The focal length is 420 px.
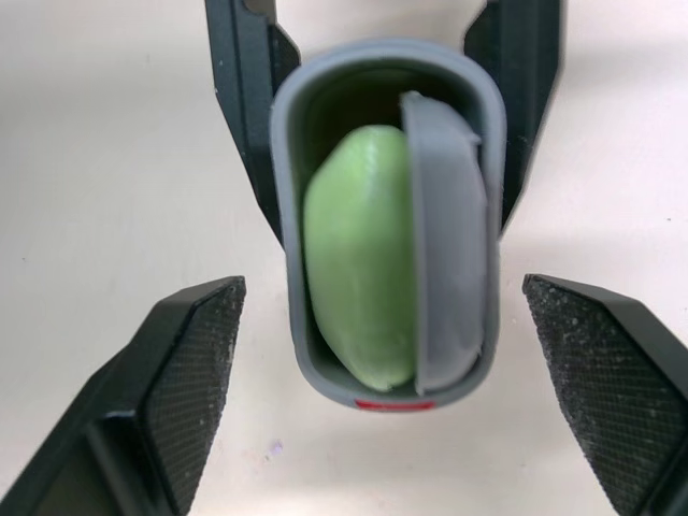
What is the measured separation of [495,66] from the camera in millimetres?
78

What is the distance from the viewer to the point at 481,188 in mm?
64

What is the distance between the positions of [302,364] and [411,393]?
0.070 ft

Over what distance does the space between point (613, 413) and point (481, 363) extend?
0.02 m

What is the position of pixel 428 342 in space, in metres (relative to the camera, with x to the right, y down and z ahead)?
(0.013, 0.013, 0.067)

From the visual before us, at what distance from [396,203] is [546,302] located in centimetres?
5.1

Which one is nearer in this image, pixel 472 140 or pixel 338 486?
pixel 472 140

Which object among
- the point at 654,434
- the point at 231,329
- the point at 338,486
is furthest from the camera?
the point at 338,486

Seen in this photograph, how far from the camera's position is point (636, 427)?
2.54 inches

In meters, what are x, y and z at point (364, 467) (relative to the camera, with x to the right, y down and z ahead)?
(0.005, 0.062, 0.124)

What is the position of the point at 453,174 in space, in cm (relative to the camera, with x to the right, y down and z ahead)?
(1.5, -1.2, 6.1)

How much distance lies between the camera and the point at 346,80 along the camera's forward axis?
0.07 metres

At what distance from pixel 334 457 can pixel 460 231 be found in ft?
0.31

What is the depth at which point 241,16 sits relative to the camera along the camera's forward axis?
78mm

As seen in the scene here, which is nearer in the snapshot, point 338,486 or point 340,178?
point 340,178

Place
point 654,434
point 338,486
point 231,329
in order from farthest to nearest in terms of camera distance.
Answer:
point 338,486
point 231,329
point 654,434

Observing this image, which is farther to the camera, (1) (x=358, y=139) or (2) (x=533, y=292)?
(2) (x=533, y=292)

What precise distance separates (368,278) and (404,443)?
0.08 meters

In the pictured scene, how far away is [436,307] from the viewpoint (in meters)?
0.06

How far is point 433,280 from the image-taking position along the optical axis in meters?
0.06

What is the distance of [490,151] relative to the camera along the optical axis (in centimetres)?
6.8

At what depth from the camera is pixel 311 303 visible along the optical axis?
3.09 inches
